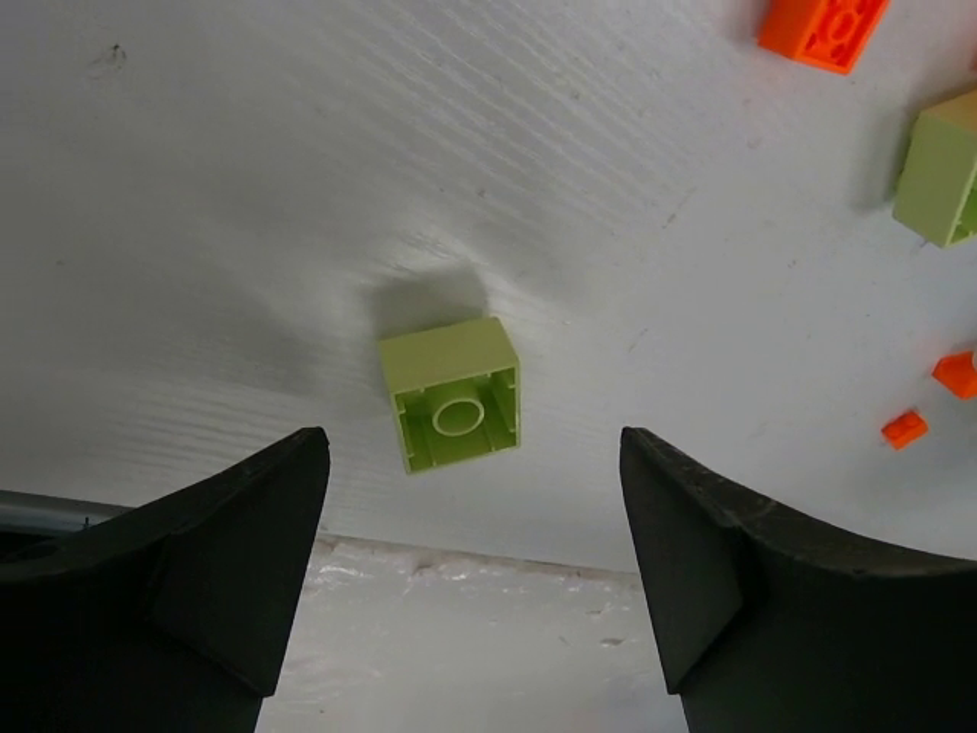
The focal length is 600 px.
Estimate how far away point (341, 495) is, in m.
0.188
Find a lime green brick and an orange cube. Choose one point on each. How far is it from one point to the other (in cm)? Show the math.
Lime green brick: pixel (452, 374), depth ≈ 13.9 cm
Orange cube: pixel (822, 34), depth ≈ 11.8 cm
Gap in the image plane ≈ 10.1 cm
Depth gap = 13.9 - 11.8 = 2.1 cm
Straight-line distance = √(gap in the image plane² + depth gap²) = √(10.1² + 2.1²) = 10.3 cm
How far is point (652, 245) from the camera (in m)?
0.158
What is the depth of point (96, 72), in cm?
9.9
